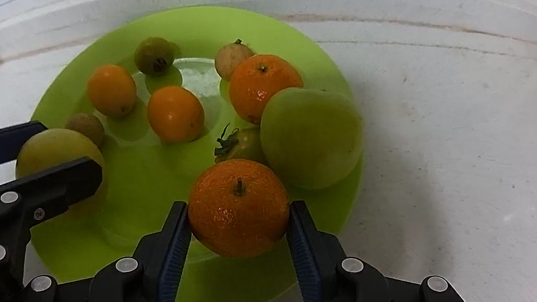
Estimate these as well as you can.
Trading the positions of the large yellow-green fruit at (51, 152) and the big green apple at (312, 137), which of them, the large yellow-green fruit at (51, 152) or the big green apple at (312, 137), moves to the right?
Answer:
The large yellow-green fruit.
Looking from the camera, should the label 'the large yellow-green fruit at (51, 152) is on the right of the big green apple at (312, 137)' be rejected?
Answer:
Yes.
